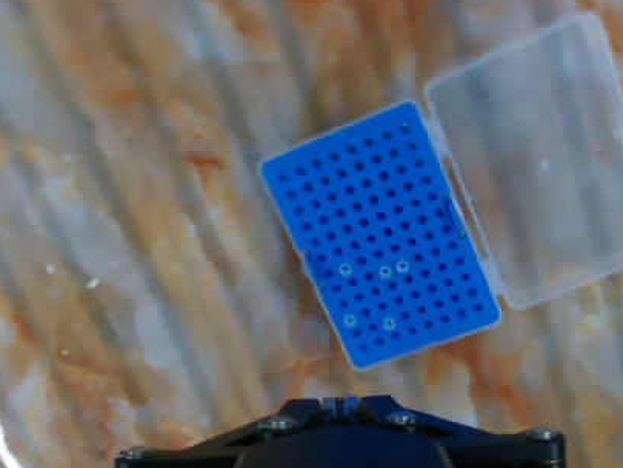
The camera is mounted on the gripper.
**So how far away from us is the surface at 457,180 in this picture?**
36.2 cm

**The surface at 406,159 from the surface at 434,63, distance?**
5.4 cm

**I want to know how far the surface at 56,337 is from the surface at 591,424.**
31.9 cm

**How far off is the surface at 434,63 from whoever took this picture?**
34.3 cm

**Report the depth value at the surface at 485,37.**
33.6 cm

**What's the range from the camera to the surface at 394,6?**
33.6 cm

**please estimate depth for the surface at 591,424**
40.1 cm

